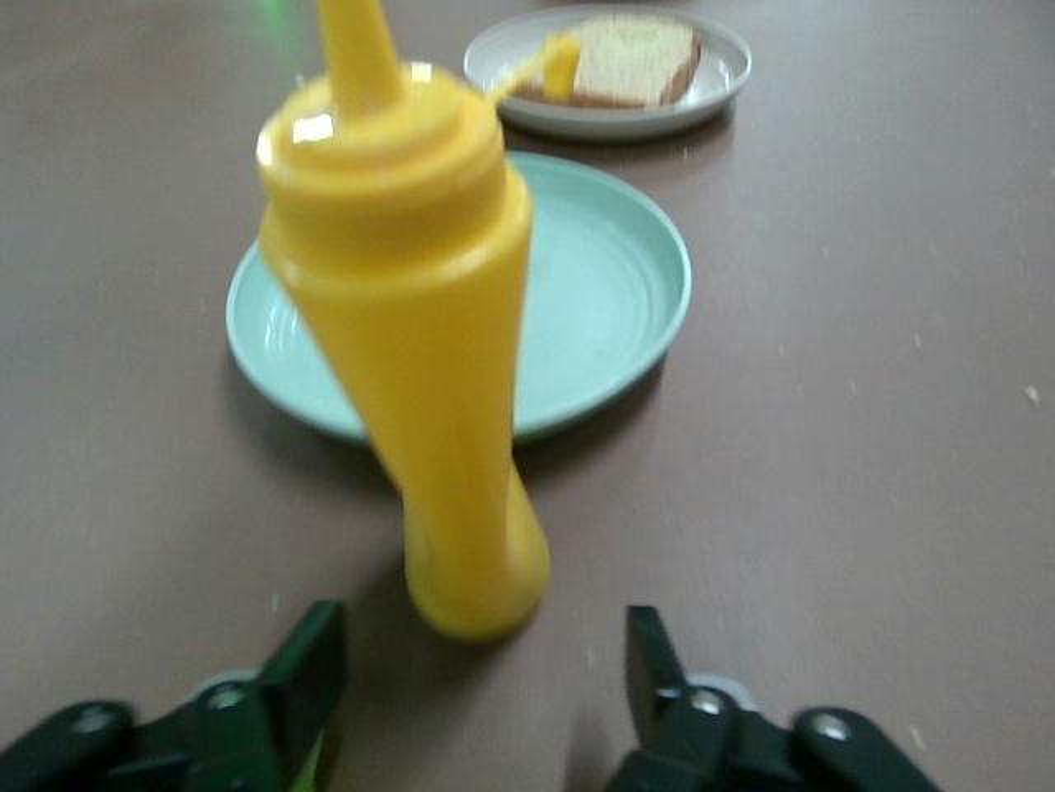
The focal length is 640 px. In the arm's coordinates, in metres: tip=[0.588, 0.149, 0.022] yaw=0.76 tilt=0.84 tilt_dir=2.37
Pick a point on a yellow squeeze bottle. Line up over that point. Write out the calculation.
Yellow squeeze bottle: at (398, 223)
Where the gripper would land: (489, 631)
Error right in the picture ≈ 0.000 m
Error up in the picture ≈ 0.003 m
Picture right, in the arm's axes = (cos(yaw), sin(yaw)) = (cos(0.76), sin(0.76)) = (0.725, 0.689)
Picture up, in the arm's axes = (-sin(yaw), cos(yaw)) = (-0.689, 0.725)
Move = error right × picture right + error up × picture up = 0.000 × (0.725, 0.689) + 0.003 × (-0.689, 0.725) = (-0.002, 0.002) m
New position = tip + move = (0.588, 0.149) + (-0.002, 0.002) = (0.586, 0.151) m
Length of the move = √((-0.002)² + 0.002²) = 0.003 m
Lined up already (within 0.02 m)? 0.003 < 0.02, so yes
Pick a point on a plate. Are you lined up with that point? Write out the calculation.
Plate: at (610, 276)
Where the gripper would land: (489, 631)
Error right in the picture ≈ 0.049 m
Error up in the picture ≈ 0.175 m
Picture right, in the arm's axes = (cos(yaw), sin(yaw)) = (cos(0.76), sin(0.76)) = (0.725, 0.689)
Picture up, in the arm's axes = (-sin(yaw), cos(yaw)) = (-0.689, 0.725)
Move = error right × picture right + error up × picture up = 0.049 × (0.725, 0.689) + 0.175 × (-0.689, 0.725) = (-0.085, 0.161) m
New position = tip + move = (0.588, 0.149) + (-0.085, 0.161) = (0.503, 0.310) m
Length of the move = √((-0.085)² + 0.161²) = 0.182 m
Lined up (within 0.02 m)? 0.182 ≥ 0.02, so no
